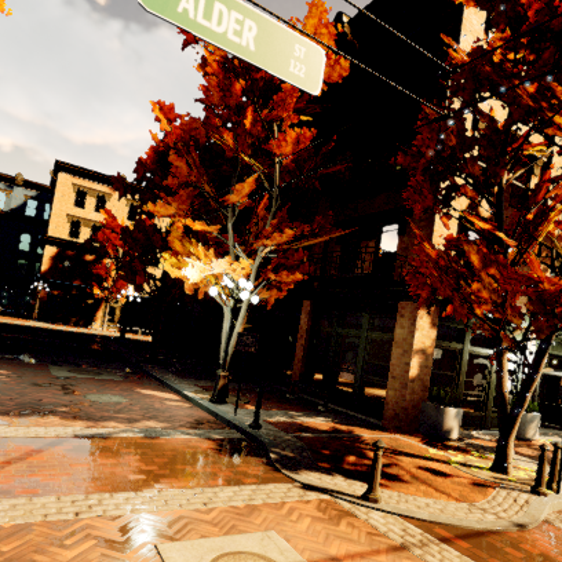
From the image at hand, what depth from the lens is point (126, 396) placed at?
11.7 meters

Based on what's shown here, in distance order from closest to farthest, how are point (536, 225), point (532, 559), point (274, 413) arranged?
1. point (532, 559)
2. point (536, 225)
3. point (274, 413)

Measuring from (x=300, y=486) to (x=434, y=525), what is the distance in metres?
1.94

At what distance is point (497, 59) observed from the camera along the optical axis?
10.2m

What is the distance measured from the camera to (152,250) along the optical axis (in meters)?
18.9

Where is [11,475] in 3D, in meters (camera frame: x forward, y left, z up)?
(5.38, 3.31, -2.42)

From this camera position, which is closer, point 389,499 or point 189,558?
point 189,558

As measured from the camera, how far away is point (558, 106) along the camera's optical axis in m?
7.91

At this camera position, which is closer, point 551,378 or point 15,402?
point 15,402

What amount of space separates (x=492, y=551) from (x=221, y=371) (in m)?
8.00

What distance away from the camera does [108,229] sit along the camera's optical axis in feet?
137

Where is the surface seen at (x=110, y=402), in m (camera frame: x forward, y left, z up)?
(10.53, 4.06, -2.97)

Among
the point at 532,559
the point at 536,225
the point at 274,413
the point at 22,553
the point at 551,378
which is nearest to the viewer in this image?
the point at 22,553

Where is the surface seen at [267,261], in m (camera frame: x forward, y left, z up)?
(20.58, 0.56, 0.84)

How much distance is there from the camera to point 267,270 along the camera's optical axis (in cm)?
1102

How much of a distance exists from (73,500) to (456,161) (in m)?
9.22

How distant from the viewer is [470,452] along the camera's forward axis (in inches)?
398

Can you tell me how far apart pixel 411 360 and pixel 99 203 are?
40803 mm

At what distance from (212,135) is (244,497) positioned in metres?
10.0

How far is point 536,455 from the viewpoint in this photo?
1096 cm

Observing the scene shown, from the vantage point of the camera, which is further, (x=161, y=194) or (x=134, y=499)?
(x=161, y=194)

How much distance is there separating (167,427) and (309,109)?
33.1ft

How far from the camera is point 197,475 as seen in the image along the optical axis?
6268 mm
